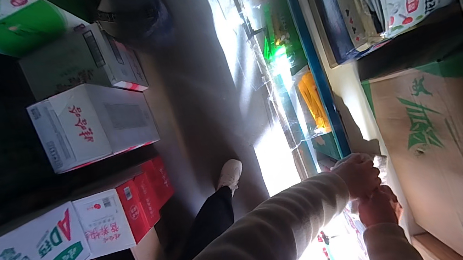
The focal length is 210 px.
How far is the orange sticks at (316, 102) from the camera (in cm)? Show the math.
Edges: (306, 72), (327, 132)
Physical span ~ 18.0 cm
Span in the image = sqrt((327 - 306)**2 + (132 - 72)**2) = 64 px
Depth = focal length * physical span / span in the image = 210 * 18.0 / 64 = 59.1 cm
